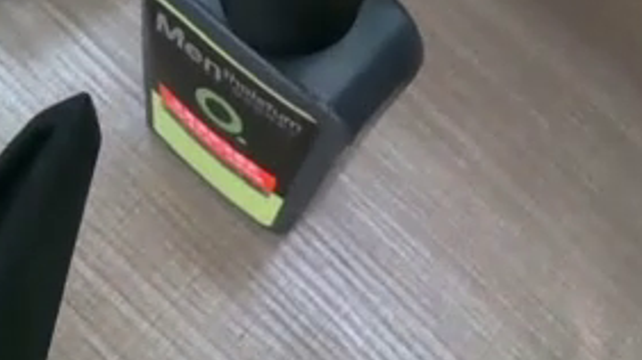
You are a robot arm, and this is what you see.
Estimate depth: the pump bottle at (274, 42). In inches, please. 6.3
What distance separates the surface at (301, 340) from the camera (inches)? 9.7
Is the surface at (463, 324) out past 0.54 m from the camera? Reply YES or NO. NO
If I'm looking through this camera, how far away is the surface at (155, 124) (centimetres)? 24.6
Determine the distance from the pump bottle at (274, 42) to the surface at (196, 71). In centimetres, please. 3.5
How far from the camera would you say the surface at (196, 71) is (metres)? 0.189
